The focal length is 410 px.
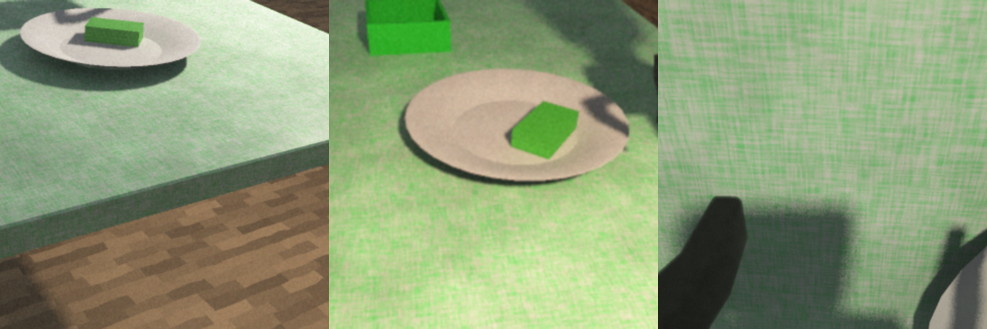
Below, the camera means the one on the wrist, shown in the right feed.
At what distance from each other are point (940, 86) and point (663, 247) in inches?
6.16

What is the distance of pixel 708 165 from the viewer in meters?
0.180

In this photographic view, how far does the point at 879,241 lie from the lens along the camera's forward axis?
0.646 ft

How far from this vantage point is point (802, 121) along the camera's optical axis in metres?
0.163

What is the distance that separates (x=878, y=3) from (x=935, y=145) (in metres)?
0.060

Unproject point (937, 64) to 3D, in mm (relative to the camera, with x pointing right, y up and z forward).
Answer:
(41, 36, 146)

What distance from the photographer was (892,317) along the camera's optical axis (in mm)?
229

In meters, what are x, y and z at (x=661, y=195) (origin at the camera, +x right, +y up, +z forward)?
(-0.075, -0.014, 0.192)

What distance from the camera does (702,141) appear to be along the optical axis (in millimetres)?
173

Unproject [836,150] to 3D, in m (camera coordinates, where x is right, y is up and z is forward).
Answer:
(0.006, 0.006, 0.170)

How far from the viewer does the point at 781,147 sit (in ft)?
0.562

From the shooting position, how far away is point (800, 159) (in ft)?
0.571

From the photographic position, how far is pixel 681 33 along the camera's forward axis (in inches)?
5.82

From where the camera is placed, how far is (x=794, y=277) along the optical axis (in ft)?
0.711
